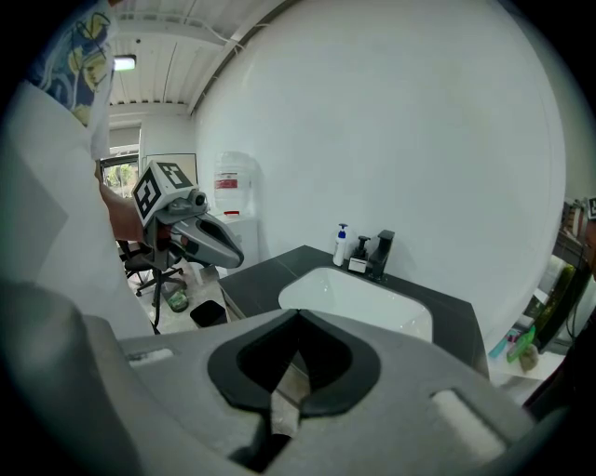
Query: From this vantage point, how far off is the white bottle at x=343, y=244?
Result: approx. 54.1 centimeters
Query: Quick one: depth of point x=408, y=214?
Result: approx. 41.7 centimeters
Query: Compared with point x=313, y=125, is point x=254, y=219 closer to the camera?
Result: no
